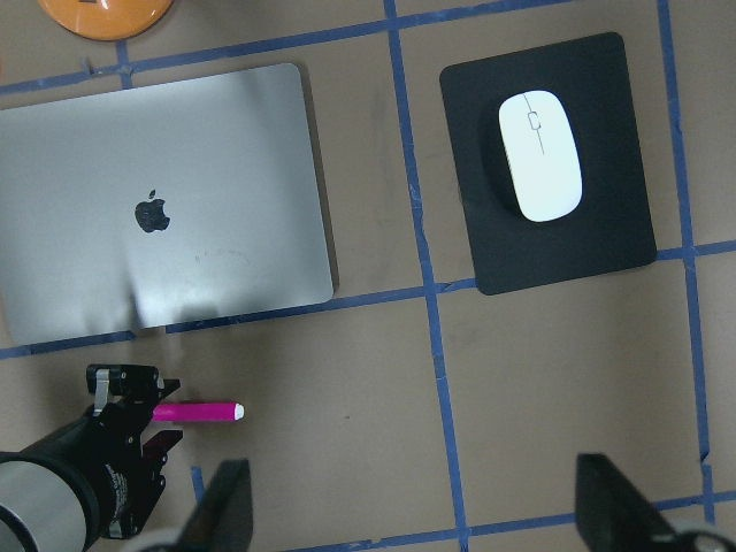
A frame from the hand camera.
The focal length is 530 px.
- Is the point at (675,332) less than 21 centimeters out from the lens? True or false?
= False
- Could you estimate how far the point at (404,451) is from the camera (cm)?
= 51.2
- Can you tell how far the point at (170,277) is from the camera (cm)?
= 49.4
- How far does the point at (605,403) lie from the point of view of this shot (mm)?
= 503
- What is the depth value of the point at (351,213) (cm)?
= 49.0
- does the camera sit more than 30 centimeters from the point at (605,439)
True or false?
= True
